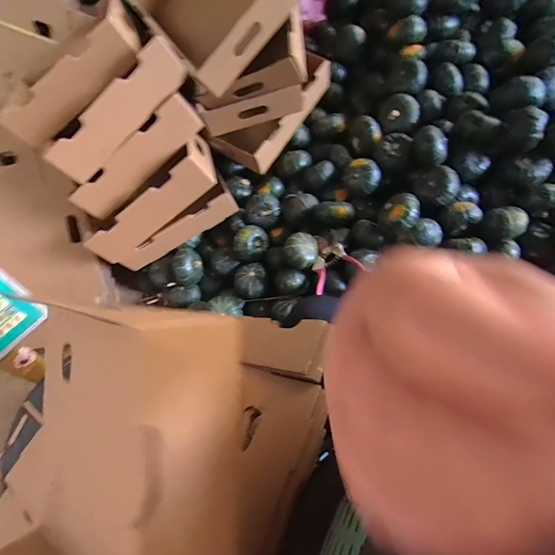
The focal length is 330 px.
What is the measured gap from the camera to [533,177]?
2.488ft

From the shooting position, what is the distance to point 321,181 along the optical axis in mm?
919

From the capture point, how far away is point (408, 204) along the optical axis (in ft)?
2.383

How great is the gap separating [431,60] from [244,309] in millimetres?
860

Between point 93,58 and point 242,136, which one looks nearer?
point 93,58

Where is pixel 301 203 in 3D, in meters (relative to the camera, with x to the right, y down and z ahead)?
(0.065, -0.199, 0.886)

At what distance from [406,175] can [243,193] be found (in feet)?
1.484

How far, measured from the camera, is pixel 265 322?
0.540 metres

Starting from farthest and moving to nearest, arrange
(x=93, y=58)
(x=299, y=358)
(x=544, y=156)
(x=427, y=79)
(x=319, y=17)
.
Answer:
(x=319, y=17) > (x=427, y=79) > (x=544, y=156) > (x=93, y=58) > (x=299, y=358)

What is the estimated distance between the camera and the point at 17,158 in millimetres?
895

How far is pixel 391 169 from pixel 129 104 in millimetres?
635

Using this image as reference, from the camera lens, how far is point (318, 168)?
0.917 meters

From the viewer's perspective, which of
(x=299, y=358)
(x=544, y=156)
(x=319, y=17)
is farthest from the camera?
(x=319, y=17)

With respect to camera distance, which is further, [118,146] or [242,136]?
[242,136]

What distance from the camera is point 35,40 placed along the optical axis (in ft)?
2.947

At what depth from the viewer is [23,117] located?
2.430 feet

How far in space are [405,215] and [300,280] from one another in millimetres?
292

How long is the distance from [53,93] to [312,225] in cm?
66.3

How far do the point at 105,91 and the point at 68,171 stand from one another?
0.188m

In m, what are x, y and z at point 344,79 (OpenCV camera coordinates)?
(0.214, -0.638, 1.068)

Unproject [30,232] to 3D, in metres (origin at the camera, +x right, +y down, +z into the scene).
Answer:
(-0.689, -0.125, 0.909)

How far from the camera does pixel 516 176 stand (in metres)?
0.751

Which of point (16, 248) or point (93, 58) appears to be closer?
point (93, 58)
